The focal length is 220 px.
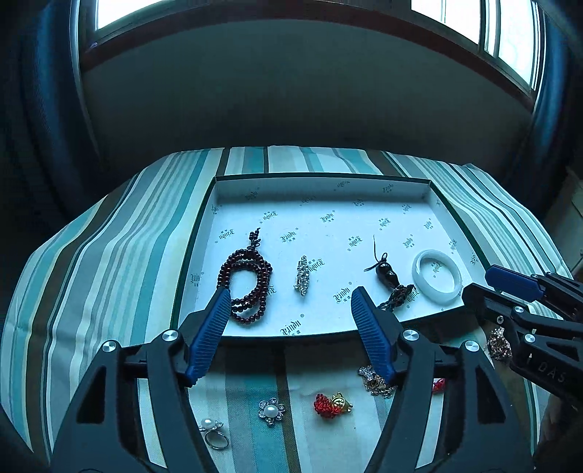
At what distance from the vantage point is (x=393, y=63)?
1.574ft

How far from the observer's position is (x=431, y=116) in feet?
1.983

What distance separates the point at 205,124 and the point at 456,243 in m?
0.694

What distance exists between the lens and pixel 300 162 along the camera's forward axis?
0.381 meters

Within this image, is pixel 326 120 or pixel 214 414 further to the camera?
pixel 326 120

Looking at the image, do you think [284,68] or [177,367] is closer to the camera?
[177,367]

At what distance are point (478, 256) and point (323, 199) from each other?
22.4 centimetres

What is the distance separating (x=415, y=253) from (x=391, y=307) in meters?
0.092

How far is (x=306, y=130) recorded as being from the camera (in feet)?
2.118

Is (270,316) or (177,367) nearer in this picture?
(177,367)

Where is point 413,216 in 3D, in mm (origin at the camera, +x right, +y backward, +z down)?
(175, -287, -27)

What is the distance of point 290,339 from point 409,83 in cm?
77.9

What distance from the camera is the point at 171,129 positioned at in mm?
580

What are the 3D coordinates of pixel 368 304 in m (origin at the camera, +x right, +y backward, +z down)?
(0.036, -0.095, 0.032)

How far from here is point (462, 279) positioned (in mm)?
211

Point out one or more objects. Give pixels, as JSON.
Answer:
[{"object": "shallow white tray", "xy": [327, 329]}]

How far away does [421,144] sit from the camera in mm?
690

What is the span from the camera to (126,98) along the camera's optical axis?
1.514 feet
